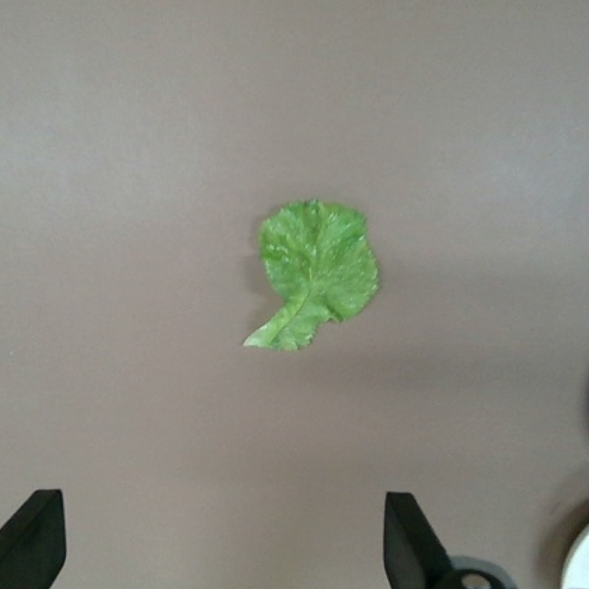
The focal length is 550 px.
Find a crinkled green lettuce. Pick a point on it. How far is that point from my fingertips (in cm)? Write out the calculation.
Where the fingertips would meet: pixel (224, 522), depth ~ 16.4 cm
Crinkled green lettuce: pixel (317, 258), depth ~ 53.8 cm
Forward = object depth - fingertip depth = 53.8 - 16.4 = 37.4 cm
Right of the fingertips ~ 6.9 cm
Down from the fingertips ~ -12.0 cm
Distance = sqrt(forward**2 + right**2 + down**2) = sqrt(37.4**2 + 6.9**2 + (-12.0)**2) = 39.9 cm
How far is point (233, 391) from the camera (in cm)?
57.3
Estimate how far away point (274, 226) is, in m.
0.531
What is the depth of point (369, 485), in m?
0.596
